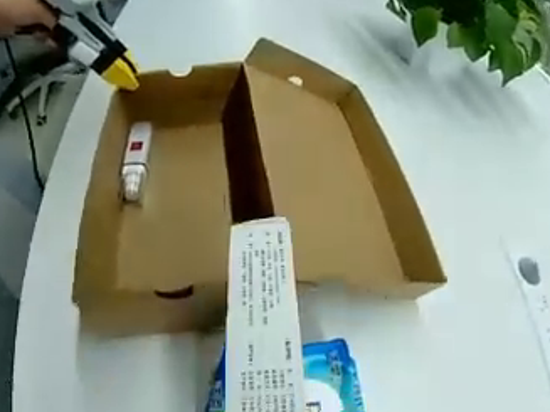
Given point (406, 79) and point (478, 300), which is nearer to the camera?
point (478, 300)

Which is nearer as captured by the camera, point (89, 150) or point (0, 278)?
point (0, 278)

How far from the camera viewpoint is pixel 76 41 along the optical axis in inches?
12.61

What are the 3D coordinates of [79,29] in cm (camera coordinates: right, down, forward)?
(-21.1, -20.9, 31.9)

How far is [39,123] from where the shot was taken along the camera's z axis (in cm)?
163.5

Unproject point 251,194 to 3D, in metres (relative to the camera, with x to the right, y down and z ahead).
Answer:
(-0.023, -0.012, 0.349)

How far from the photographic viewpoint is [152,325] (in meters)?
0.269

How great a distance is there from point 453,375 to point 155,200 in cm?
35.8

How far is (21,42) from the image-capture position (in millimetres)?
1422

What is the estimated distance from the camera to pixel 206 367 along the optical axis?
273mm

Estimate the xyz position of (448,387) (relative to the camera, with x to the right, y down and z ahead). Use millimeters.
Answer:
(166, 163, 272)

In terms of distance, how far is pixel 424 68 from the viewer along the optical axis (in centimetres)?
62.2

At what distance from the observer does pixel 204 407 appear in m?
0.251

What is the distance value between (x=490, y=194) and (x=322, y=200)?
290mm

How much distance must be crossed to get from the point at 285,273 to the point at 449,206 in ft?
1.164

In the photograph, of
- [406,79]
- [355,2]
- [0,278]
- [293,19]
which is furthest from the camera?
[355,2]

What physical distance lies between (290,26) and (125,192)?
553 millimetres

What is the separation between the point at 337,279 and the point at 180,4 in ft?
2.809

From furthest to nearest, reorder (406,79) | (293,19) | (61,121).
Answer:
(61,121) > (293,19) > (406,79)

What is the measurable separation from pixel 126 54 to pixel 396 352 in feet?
1.478

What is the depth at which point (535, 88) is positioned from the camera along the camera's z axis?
732 millimetres

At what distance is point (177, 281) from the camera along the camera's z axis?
0.318 metres

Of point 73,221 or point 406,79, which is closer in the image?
point 73,221
